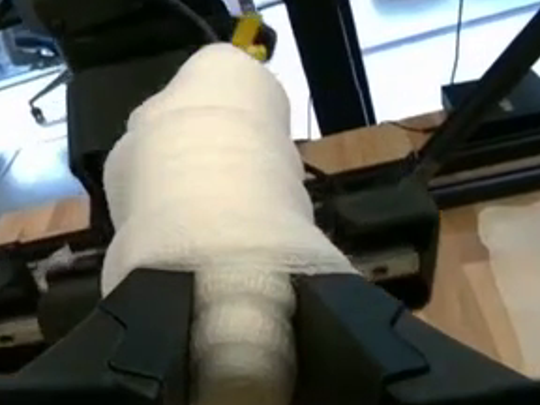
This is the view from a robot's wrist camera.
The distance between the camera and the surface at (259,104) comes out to 0.12 m.
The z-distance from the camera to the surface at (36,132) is 2.89 m.
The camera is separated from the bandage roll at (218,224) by 0.10 m.
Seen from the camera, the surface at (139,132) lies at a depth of 0.12 m.
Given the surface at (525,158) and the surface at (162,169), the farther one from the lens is the surface at (525,158).
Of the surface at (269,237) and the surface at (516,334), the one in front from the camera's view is the surface at (269,237).
